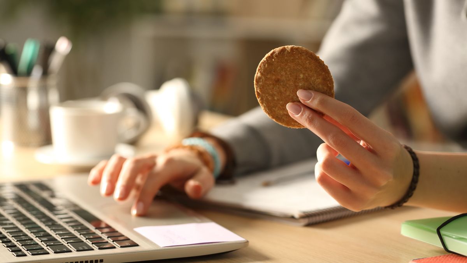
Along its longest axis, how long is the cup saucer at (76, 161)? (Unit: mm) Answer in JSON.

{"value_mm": 135}

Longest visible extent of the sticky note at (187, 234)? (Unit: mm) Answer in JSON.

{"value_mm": 106}

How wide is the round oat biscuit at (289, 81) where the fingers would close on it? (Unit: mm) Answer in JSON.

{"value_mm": 75}

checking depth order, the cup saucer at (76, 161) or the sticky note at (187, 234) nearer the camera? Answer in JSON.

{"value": "sticky note"}

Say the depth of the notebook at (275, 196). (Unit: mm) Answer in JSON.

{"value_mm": 917}

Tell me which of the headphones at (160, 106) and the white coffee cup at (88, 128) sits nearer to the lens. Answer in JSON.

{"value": "white coffee cup"}

